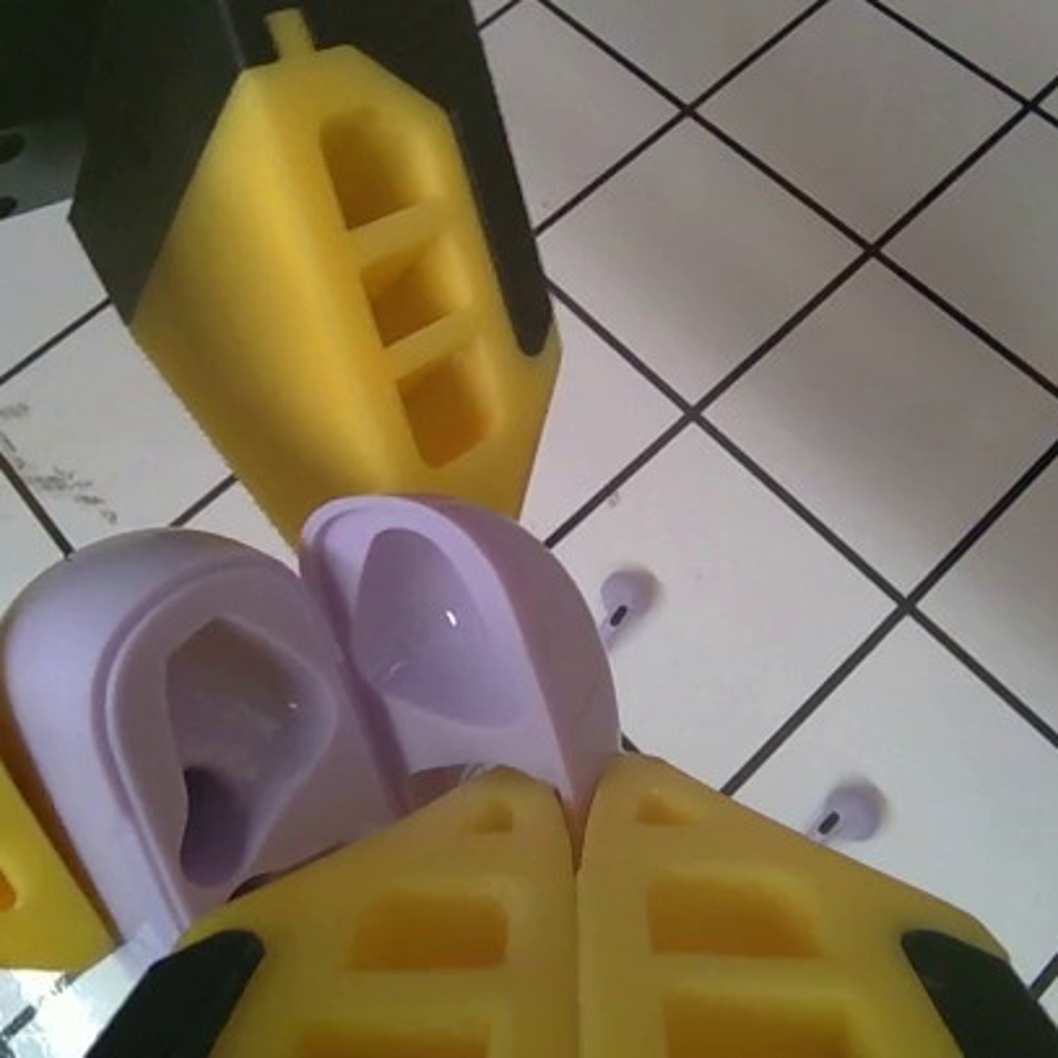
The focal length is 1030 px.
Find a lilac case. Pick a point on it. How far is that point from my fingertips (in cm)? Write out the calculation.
Where the fingertips would meet: pixel (575, 823), depth ≈ 9.3 cm
Lilac case: pixel (222, 718), depth ≈ 8.2 cm
Ahead = object depth − fingertip depth = 8.2 − 9.3 = -1.1 cm
Right of the fingertips ≈ -2.9 cm
Down from the fingertips ≈ -1.2 cm
Straight-line distance = √(ahead² + right² + down²) = √((-1.1)² + (-2.9)² + (-1.2)²) = 3.3 cm
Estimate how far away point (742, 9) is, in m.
0.453
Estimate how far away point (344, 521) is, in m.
0.083
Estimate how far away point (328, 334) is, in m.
0.094
